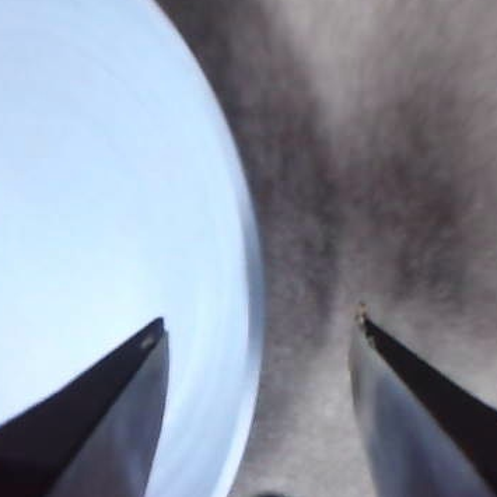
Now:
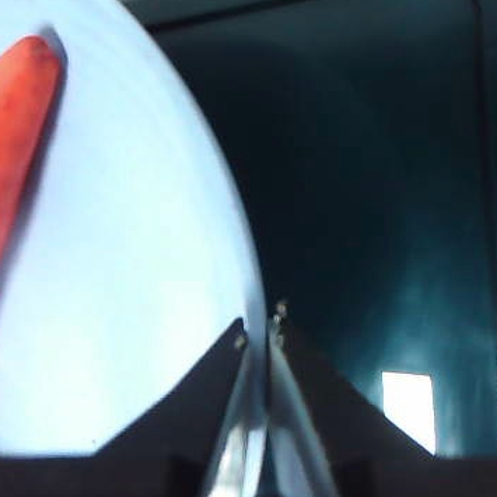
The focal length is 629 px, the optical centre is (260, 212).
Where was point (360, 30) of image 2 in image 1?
out of view
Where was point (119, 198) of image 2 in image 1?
out of view
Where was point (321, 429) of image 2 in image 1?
on the gripper
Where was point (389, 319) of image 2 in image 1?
out of view
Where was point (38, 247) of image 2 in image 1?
out of view
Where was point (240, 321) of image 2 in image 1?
on the gripper
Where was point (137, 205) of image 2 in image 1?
out of view
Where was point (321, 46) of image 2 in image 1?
out of view
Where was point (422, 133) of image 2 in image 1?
out of view
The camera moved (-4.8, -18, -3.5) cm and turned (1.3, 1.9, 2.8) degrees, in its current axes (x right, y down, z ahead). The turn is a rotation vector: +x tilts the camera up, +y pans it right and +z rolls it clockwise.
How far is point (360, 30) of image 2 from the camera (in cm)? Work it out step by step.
Same point in image 1: out of view, so can't triangulate
Depth by eye ≈ 18.1 cm
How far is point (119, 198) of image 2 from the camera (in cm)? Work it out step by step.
Same point in image 1: out of view, so can't triangulate
Depth by eye ≈ 16.6 cm
